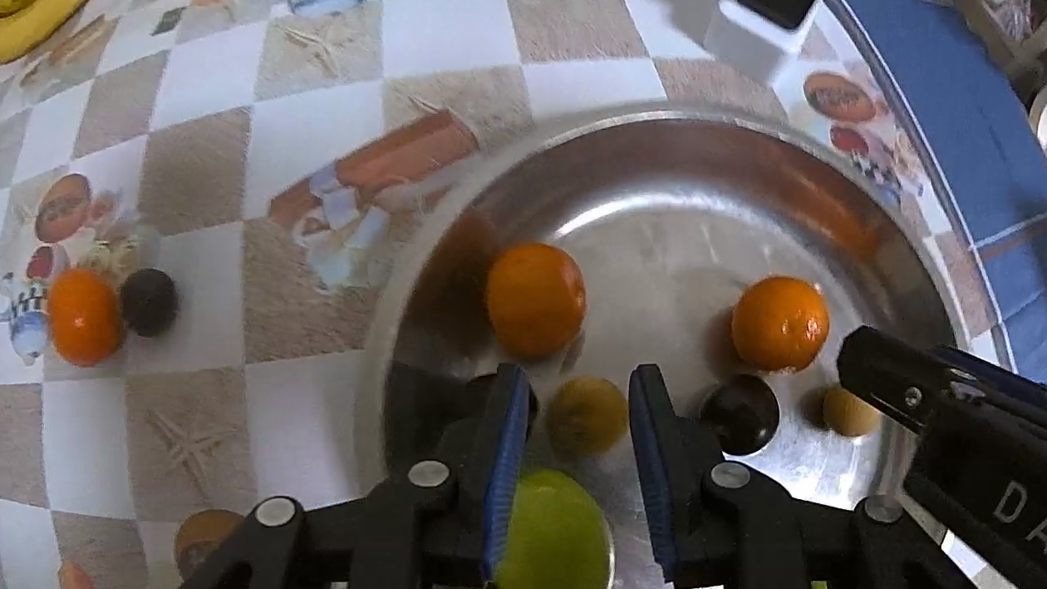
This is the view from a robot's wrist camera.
Need the farther of the steel bowl and the dark round fruit at (740, 410) from the camera.
The steel bowl.
How much jaw opening does the orange at (533, 289) require?
32 millimetres.
If you measured straight from the orange at (533, 289) to the steel bowl at (676, 207) with a ruler, what would you get?
80 millimetres.
Checking: how far is the orange at (533, 289) from my camera right now?
159 millimetres.
